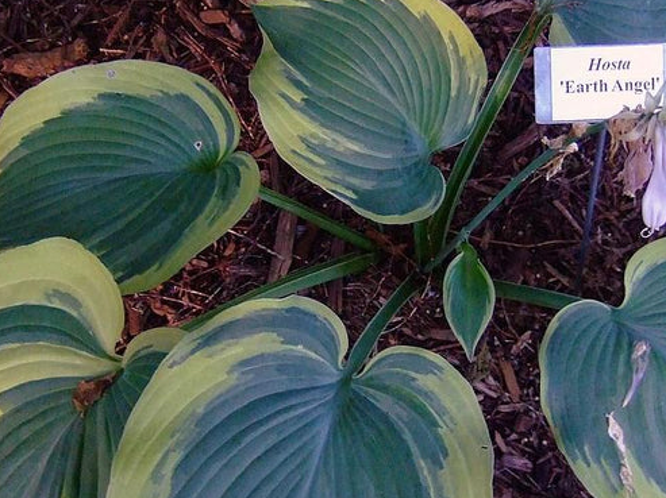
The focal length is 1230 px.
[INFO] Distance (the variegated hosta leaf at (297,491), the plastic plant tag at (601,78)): 30.2 centimeters
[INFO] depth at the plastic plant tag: 74.6 centimeters
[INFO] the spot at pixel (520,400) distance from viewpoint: 89.2 centimeters
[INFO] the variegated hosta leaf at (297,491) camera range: 67.7 centimeters
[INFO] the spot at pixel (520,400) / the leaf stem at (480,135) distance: 20.4 centimeters
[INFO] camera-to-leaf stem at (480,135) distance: 82.5 centimeters
